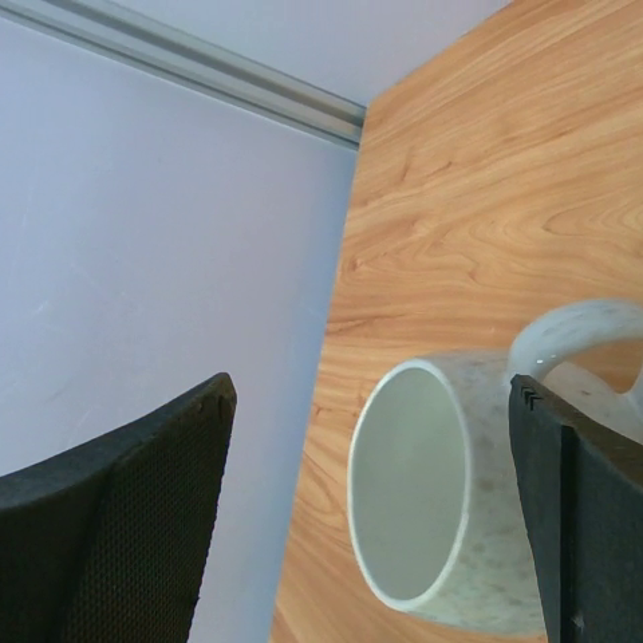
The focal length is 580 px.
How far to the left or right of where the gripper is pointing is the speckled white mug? 20 millimeters right
